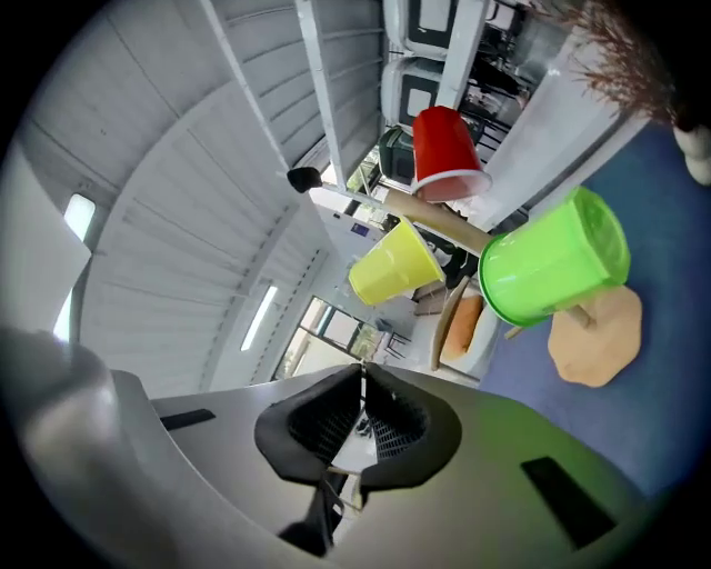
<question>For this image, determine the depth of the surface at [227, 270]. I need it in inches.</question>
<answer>74.5 inches.</answer>
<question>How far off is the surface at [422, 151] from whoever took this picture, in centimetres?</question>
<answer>11.6 centimetres.</answer>
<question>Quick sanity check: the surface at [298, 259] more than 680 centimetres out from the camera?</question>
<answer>No.</answer>
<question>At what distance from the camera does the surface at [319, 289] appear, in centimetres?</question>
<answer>409.2 centimetres.</answer>
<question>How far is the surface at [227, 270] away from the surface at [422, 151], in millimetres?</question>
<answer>2599 millimetres.</answer>
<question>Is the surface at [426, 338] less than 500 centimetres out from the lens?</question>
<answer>Yes.</answer>
